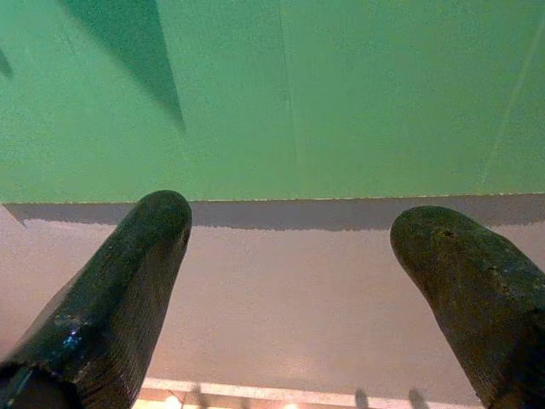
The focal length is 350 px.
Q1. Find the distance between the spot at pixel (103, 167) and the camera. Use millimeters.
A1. 254 millimeters

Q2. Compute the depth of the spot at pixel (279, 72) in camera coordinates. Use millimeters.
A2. 186 millimeters

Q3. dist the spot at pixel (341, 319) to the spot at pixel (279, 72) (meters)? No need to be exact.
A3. 0.28 meters

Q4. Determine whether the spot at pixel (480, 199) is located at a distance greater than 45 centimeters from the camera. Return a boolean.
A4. False

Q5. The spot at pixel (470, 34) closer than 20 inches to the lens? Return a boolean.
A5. True

